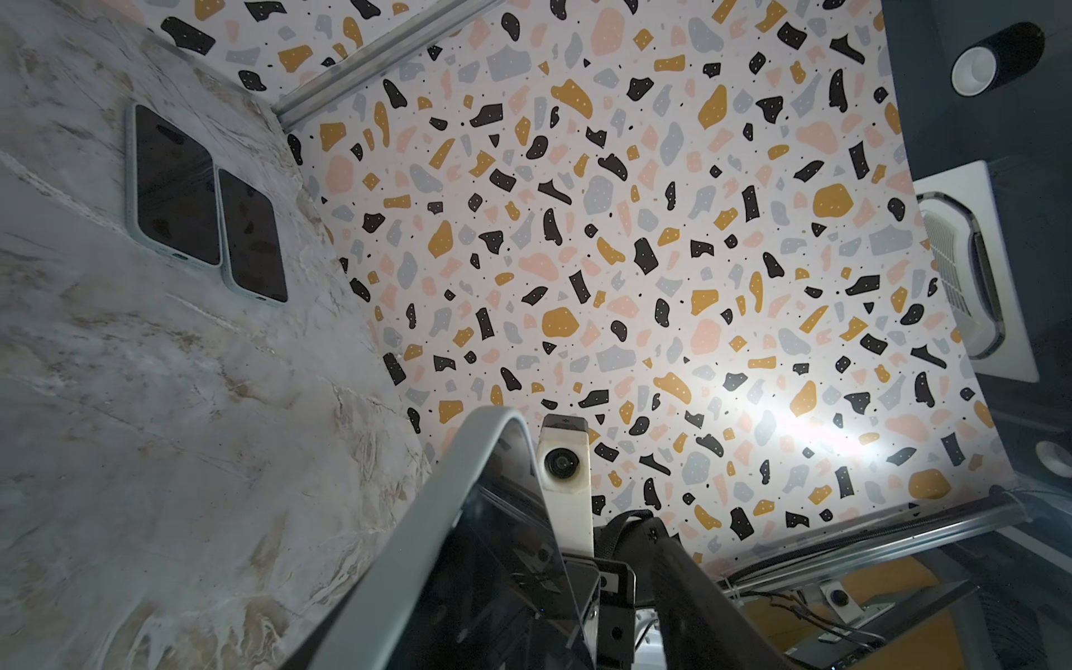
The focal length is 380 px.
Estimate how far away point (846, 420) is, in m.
0.680
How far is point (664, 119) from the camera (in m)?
0.628
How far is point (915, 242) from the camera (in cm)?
64.8
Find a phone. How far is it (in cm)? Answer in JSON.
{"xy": [254, 275], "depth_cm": 42.5}
